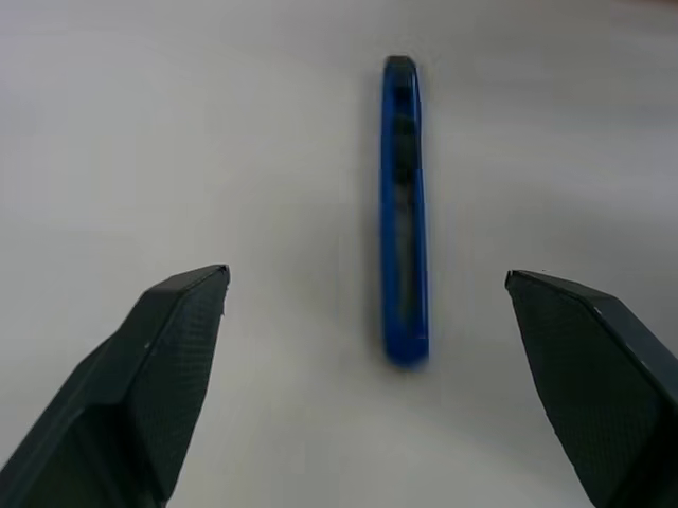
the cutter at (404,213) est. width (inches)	0.7
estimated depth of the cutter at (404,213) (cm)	15.8
